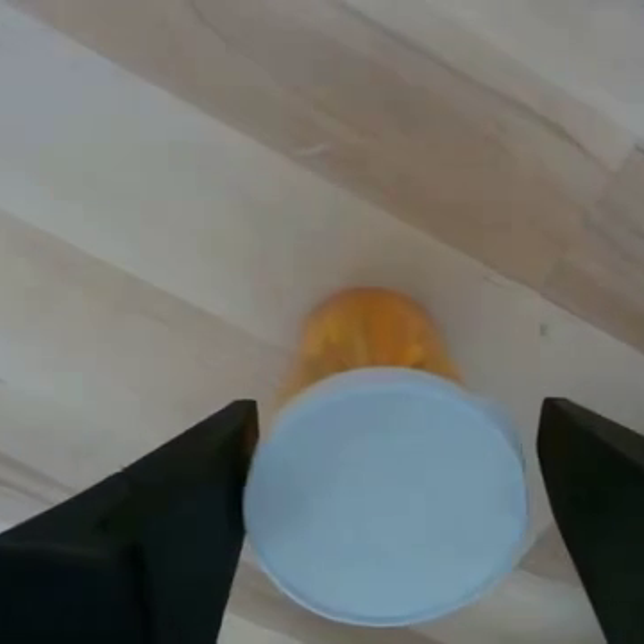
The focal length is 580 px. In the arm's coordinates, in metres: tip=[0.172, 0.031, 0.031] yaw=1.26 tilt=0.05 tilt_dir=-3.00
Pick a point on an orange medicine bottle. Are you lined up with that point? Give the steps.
Orange medicine bottle: pixel (367, 331)
Going straight down, the gripper lands at: (403, 421)
Gap right in the image: about -0.007 m
Gap up in the image: about 0.011 m
Image right, in the arm's axes = (cos(yaw), sin(yaw)) = (cos(1.26), sin(1.26)) = (0.306, 0.952)
Image up, in the arm's axes = (-sin(yaw), cos(yaw)) = (-0.952, 0.306)
Move = gap right * image right + gap up * image up = -0.007 * (0.306, 0.952) + 0.011 * (-0.952, 0.306) = (-0.013, -0.003) m
Goal = tip + move = (0.172, 0.031) + (-0.013, -0.003) = (0.159, 0.028) m
Length of the move = sqrt((-0.013)^2 + (-0.003)^2) = 0.013 m
Lined up (within 0.02 m)? 0.013 < 0.02, so yes
